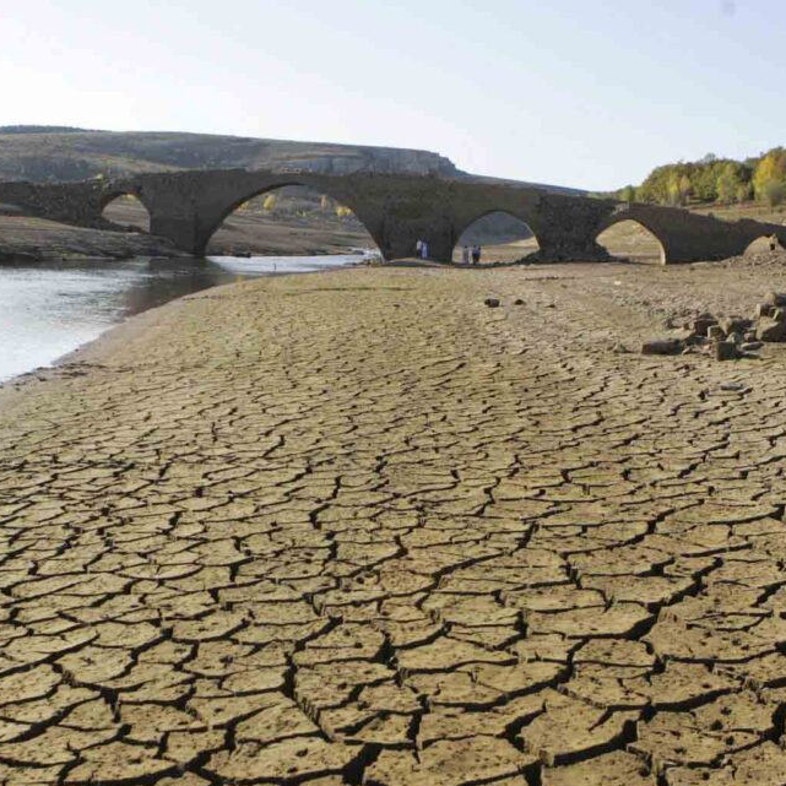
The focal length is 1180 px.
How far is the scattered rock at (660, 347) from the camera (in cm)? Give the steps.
Edges: (640, 347), (686, 347)
Physical span: about 37.1 cm
Span in the image = 686 - 640 = 46 px
Depth = focal length * physical span / span in the image = 1180 * 37.1 / 46 = 951.7 cm
